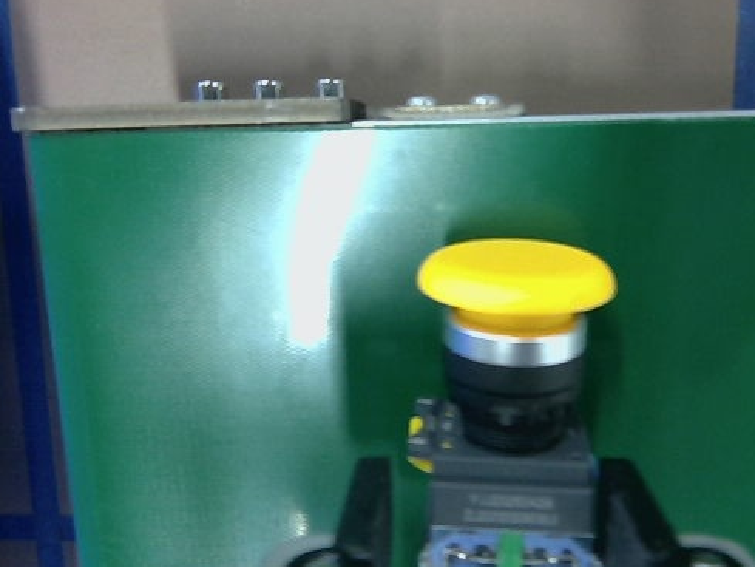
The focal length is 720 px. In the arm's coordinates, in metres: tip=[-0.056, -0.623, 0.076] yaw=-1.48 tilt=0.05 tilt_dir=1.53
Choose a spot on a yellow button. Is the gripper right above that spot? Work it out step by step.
Yellow button: pixel (518, 329)
Where the gripper would land: (504, 497)
Offset right in the image ≈ 0.004 m
Offset up in the image ≈ 0.041 m
Image right, in the arm's axes = (cos(yaw), sin(yaw)) = (cos(-1.48), sin(-1.48)) = (0.091, -0.996)
Image up, in the arm's axes = (-sin(yaw), cos(yaw)) = (0.996, 0.091)
Move = offset right · image right + offset up · image up = 0.004 · (0.091, -0.996) + 0.041 · (0.996, 0.091) = (0.041, 0.000) m
Goal = tip + move = (-0.056, -0.623) + (0.041, 0.000) = (-0.015, -0.623) m
Distance to move = √(0.041² + 0.000²) = 0.041 m
Lined up (within 0.02 m)? 0.041 ≥ 0.02, so no
